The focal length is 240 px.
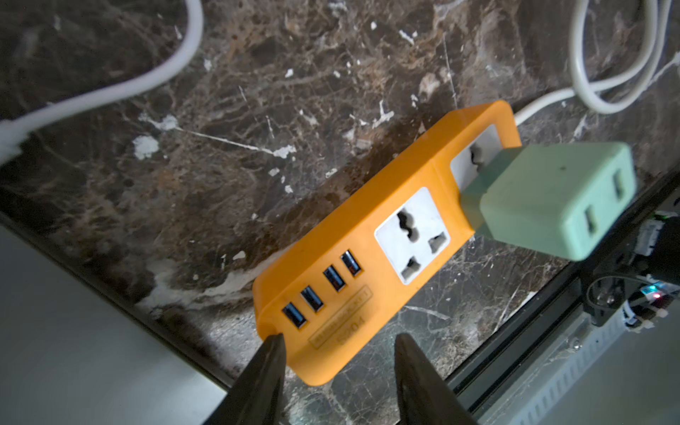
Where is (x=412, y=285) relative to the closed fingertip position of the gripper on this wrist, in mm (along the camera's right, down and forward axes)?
(38, -16, 23)

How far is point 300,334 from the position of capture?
3.97 inches

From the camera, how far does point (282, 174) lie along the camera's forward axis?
4.64 inches

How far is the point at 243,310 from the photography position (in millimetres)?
121

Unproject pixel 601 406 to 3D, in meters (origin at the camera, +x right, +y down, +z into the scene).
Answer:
(0.314, 0.215, 0.281)

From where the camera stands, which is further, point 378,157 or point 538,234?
point 378,157

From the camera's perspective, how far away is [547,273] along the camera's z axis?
0.213 meters

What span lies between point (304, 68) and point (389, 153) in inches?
2.40

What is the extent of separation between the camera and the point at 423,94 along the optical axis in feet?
0.458

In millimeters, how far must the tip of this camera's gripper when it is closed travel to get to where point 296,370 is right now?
23

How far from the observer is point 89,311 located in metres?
0.088

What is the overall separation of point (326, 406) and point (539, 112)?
0.799ft

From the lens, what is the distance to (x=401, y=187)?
0.108 metres

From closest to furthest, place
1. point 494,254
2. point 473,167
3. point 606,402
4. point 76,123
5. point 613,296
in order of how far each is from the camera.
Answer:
point 76,123, point 473,167, point 494,254, point 613,296, point 606,402

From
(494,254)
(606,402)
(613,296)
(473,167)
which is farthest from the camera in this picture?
(606,402)

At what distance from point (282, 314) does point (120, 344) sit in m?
0.064

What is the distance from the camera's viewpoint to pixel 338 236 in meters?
0.103

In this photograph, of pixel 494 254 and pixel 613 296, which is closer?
pixel 494 254

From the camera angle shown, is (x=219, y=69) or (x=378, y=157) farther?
(x=378, y=157)

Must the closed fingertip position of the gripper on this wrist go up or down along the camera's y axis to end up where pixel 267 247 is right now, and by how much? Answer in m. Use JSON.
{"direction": "up", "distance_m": 0.034}

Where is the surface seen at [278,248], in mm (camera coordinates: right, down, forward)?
(-30, 17, 123)

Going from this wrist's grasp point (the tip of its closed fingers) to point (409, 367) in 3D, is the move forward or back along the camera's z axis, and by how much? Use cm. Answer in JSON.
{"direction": "back", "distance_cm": 2.0}

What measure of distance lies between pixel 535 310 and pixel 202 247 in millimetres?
274

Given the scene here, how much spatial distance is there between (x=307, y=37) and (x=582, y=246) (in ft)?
0.452

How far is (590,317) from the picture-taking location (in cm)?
23.8

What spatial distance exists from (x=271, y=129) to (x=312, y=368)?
10.4cm

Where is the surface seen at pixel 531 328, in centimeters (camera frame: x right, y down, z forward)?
(17.5, 9.7, 21.3)
